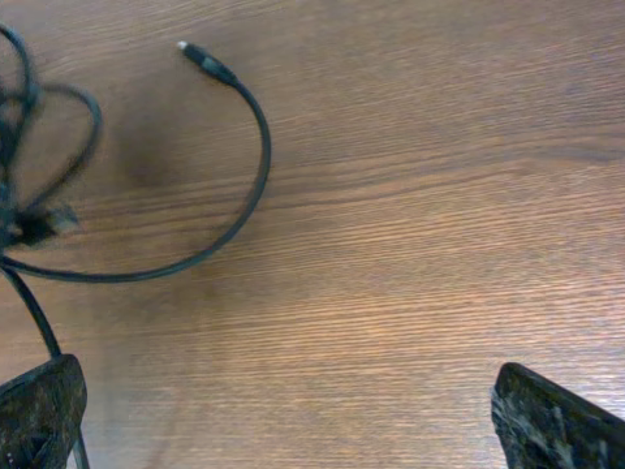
* **sensor-to-spot at pixel (525, 400) distance:** 86 millimetres
* **the spot at pixel (171, 95)-the spot at pixel (534, 136) closer to camera:** the spot at pixel (534, 136)
* **the spot at pixel (525, 400) distance from the spot at pixel (534, 136):** 217 millimetres
* **depth to the spot at pixel (301, 381):** 250 millimetres
* **direct distance the spot at pixel (301, 381)–the spot at pixel (412, 94):** 197 millimetres
